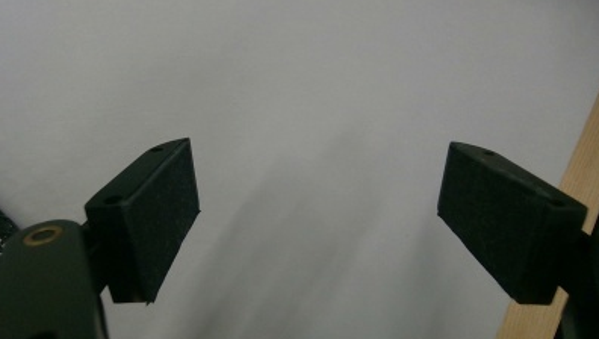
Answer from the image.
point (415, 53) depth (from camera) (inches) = 6.7
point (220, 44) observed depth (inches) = 6.5
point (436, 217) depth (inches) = 5.8
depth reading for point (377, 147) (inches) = 6.0
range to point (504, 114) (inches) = 6.5
